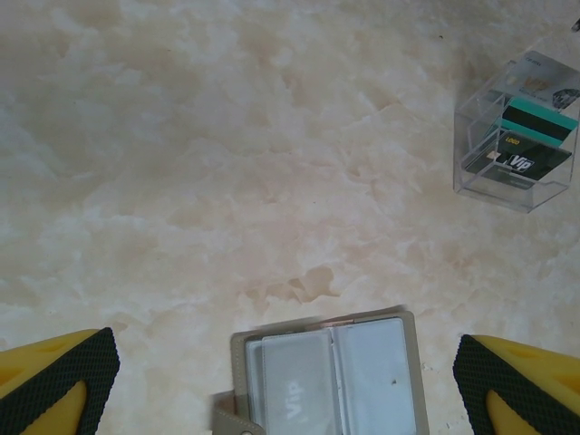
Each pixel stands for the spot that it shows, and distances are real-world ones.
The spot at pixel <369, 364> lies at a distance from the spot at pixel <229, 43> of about 295 mm.
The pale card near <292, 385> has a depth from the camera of 262 mm.
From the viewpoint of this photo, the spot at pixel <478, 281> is 350 mm away.
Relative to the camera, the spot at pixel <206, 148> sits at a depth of 284 mm.
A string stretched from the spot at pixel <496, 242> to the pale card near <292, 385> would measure 259 mm.
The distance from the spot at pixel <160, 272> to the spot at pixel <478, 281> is 298 mm.
